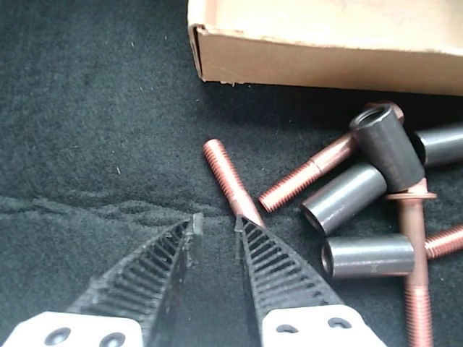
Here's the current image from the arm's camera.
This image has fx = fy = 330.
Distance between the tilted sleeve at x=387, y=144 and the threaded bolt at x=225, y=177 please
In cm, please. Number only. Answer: 6.7
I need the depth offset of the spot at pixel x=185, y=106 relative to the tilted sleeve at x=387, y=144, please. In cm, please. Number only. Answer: 2.6
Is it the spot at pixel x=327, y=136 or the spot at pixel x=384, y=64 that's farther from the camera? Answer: spot at pixel x=327, y=136
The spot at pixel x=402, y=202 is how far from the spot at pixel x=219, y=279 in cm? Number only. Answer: 8.3
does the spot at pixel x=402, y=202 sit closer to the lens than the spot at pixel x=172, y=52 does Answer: yes
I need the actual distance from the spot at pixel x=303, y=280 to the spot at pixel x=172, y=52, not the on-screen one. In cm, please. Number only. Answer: 12.3
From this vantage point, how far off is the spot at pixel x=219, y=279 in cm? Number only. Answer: 14.0
